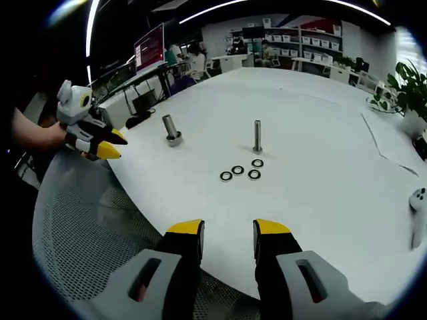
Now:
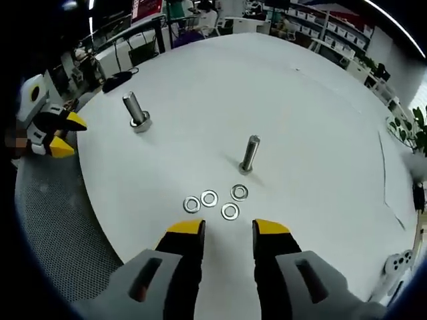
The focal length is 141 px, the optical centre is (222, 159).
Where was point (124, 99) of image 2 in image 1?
[163, 117]
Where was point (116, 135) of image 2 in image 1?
[152, 151]
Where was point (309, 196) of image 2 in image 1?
[308, 158]
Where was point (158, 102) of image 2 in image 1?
[183, 127]
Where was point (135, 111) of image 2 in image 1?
[170, 128]
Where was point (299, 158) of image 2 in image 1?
[293, 139]
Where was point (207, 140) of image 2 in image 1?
[227, 141]
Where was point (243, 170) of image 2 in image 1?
[256, 151]
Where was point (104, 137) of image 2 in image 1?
[140, 154]
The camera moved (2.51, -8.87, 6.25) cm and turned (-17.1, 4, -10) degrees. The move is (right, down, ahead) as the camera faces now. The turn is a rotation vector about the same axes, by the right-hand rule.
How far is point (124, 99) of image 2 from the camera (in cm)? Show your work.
Match in image 1: (163, 117)
Lens distortion: too large to triangulate
Depth ≈ 14.8 cm
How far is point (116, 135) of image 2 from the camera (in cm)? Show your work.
Match in image 1: (152, 151)
Lens distortion: too large to triangulate
Depth ≈ 20.2 cm
